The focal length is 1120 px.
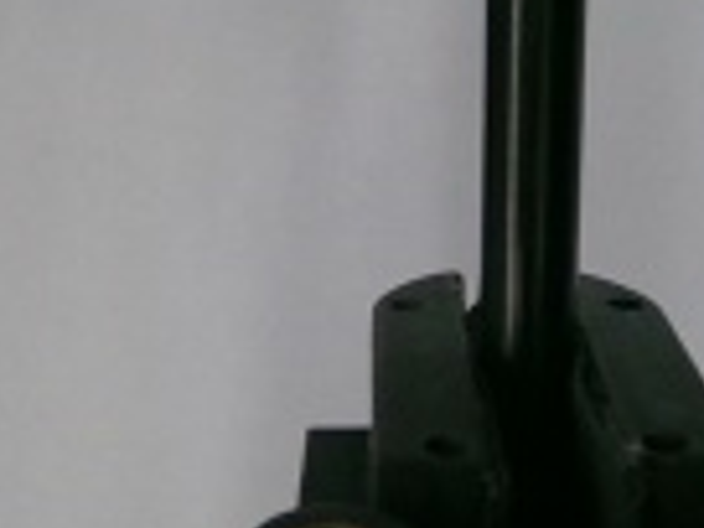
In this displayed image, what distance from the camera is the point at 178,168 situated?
23.2cm

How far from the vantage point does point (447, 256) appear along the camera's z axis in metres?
0.19

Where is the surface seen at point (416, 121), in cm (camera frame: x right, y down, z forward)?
(1.1, -2.5, 19.6)

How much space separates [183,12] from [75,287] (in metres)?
0.06

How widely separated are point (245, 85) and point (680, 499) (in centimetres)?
16.4

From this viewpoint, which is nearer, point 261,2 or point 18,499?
point 261,2

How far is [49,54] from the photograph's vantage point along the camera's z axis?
26.2cm

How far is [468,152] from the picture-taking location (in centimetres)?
18.8

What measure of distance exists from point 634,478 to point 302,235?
5.52 inches

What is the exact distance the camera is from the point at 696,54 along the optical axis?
16.6 cm

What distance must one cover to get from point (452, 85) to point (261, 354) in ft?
0.20

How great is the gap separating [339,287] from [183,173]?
0.05m

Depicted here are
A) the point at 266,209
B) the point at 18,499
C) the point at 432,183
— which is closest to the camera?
the point at 432,183

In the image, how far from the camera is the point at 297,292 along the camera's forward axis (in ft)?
0.68

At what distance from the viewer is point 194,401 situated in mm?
221

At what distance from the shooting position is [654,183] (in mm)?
167

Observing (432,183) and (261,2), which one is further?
(261,2)

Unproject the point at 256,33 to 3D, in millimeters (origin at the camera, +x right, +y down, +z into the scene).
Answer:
(-19, -45, 222)

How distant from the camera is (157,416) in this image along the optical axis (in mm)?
227

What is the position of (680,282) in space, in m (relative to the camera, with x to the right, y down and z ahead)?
(0.048, 0.003, 0.163)

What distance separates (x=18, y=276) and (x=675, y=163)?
0.516 ft

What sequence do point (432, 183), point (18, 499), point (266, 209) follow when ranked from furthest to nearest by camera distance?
1. point (18, 499)
2. point (266, 209)
3. point (432, 183)

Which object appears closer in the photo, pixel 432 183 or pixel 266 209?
pixel 432 183
